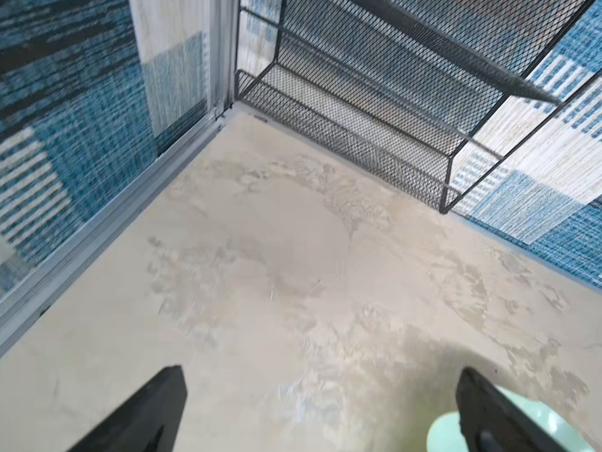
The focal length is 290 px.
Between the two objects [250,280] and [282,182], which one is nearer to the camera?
[250,280]

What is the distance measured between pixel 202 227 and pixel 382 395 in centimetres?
28.2

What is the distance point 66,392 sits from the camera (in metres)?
0.258

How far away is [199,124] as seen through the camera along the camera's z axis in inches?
19.45

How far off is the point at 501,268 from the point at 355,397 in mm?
337

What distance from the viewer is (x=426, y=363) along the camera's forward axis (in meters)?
0.342

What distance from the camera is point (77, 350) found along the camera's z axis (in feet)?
0.904

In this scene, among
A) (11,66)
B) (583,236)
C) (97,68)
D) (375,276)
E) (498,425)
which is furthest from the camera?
(583,236)

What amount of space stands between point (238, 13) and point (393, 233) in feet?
1.273

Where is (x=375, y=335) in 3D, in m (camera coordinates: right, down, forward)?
(0.092, 0.125, 0.347)

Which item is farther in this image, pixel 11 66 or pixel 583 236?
pixel 583 236

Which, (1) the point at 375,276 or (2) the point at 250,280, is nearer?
(2) the point at 250,280

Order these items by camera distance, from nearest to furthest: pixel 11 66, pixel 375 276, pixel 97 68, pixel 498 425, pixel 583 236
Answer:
pixel 498 425, pixel 11 66, pixel 97 68, pixel 375 276, pixel 583 236

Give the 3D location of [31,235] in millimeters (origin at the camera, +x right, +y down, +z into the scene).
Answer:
(-288, 10, 328)

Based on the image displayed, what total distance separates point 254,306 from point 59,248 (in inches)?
9.66

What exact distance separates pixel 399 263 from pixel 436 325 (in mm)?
91

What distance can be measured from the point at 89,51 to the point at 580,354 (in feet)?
2.373

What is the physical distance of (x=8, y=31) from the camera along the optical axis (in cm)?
23.2

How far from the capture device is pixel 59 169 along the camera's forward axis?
0.324m

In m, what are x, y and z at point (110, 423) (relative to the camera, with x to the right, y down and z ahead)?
(-0.046, 0.045, 0.073)

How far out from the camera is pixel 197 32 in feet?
1.418

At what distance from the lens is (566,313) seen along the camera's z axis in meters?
0.440

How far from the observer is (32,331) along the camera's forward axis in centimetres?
27.6
